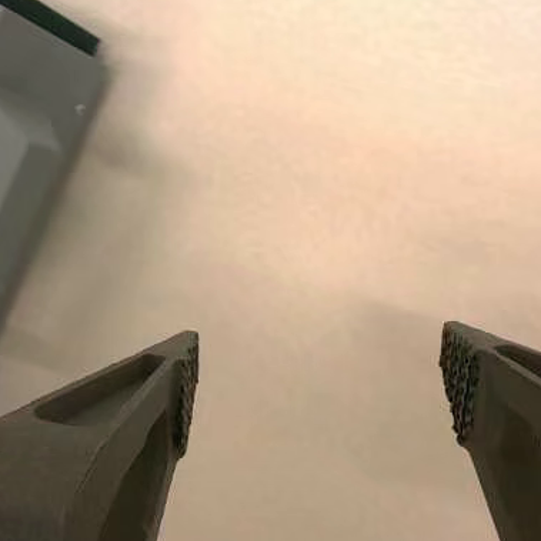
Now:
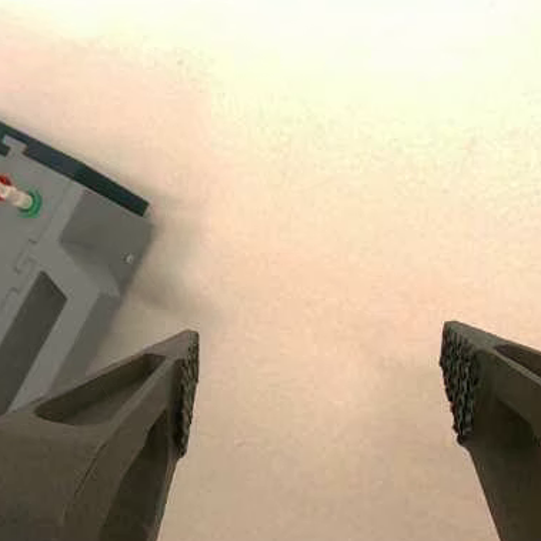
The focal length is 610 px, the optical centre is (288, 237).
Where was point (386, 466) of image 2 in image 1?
[388, 344]
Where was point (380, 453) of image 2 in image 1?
[382, 330]
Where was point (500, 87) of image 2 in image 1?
out of view
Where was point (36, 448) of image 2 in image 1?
on the gripper
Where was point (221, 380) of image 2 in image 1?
[196, 250]
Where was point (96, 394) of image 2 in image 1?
on the gripper
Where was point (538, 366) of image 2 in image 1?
on the gripper
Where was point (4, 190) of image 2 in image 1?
out of view
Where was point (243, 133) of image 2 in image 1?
out of view
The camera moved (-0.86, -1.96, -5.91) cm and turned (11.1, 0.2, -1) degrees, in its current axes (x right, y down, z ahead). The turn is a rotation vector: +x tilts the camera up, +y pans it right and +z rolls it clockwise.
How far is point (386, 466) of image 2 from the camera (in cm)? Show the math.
Match in image 1: (388, 344)
Lens distortion: small
Corrected for the turn = (388, 344) rotated by (-11.1, -0.2, 1) degrees = (388, 474)
Parallax in y = 474 - 466 = 8 px, too small to triangulate
Depth by eye ~ 31.6 cm
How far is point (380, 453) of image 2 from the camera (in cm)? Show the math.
Match in image 1: (382, 330)
Lens distortion: small
Corrected for the turn = (382, 330) rotated by (-11.1, -0.2, 1) degrees = (382, 458)
Parallax in y = 458 - 453 = 5 px, too small to triangulate
Depth by eye ~ 31.9 cm
